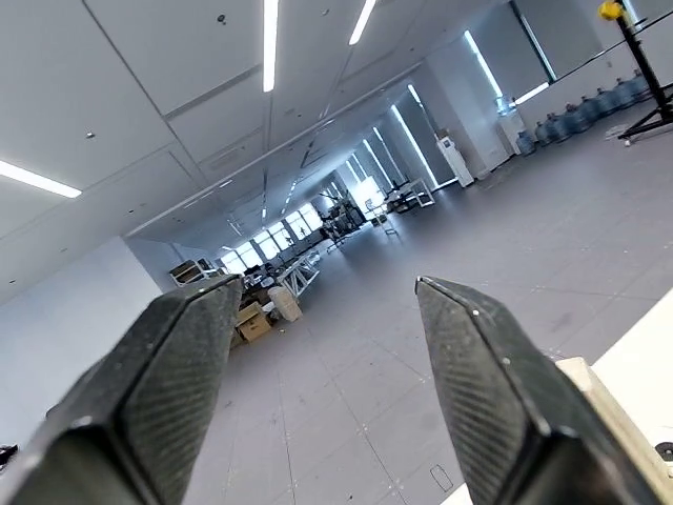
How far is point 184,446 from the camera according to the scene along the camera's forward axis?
0.247ft

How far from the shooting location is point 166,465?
7.0cm

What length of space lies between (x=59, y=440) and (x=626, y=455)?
0.092m

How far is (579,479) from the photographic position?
0.050m

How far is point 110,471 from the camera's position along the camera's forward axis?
6.1 cm

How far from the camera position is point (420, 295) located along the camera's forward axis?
0.104 meters

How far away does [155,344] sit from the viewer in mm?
62

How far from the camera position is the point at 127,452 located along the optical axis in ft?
0.198

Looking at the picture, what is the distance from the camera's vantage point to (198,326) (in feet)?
0.239

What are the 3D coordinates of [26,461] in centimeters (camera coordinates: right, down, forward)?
(-5.0, 3.1, 5.0)

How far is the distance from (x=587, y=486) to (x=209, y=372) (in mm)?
80

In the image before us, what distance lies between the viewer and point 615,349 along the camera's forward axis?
43.4 centimetres

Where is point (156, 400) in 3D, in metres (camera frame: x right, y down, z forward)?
(-0.036, 0.026, 0.064)

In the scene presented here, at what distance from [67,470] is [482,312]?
0.271 ft

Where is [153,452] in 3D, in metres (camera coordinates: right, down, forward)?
(-0.038, 0.038, 0.066)
